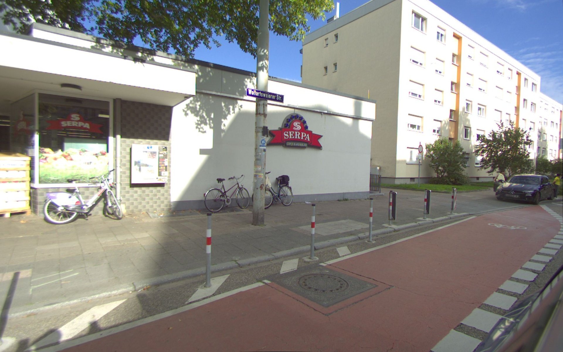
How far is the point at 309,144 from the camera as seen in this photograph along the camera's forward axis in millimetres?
11364

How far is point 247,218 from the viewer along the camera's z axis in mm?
8007

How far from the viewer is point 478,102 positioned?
31825 millimetres

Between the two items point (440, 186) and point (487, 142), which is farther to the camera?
point (487, 142)

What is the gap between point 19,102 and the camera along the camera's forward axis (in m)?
8.45

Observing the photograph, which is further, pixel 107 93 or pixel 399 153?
pixel 399 153

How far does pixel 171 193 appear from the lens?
8.54 m

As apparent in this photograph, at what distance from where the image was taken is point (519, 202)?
592 inches

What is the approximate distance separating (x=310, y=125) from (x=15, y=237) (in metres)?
9.11

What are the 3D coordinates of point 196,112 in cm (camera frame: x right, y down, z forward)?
(-247, -176, 889)

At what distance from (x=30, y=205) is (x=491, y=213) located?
1463cm

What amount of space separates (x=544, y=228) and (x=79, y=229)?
11.7 m

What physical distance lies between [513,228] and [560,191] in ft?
46.3

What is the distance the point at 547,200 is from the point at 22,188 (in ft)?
74.2

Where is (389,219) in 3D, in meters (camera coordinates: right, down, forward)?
(3.32, 1.34, 8.66)

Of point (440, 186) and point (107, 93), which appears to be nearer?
point (107, 93)

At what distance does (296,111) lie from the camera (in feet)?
36.0

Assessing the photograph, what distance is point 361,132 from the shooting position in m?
13.1

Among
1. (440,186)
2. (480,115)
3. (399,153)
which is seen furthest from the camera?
(480,115)

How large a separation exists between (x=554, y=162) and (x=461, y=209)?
197 feet

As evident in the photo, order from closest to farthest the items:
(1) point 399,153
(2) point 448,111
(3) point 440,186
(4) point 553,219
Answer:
(4) point 553,219 → (3) point 440,186 → (1) point 399,153 → (2) point 448,111

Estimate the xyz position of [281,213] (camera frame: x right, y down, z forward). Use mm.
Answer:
(103, 1195, 8769)

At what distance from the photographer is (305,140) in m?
11.2
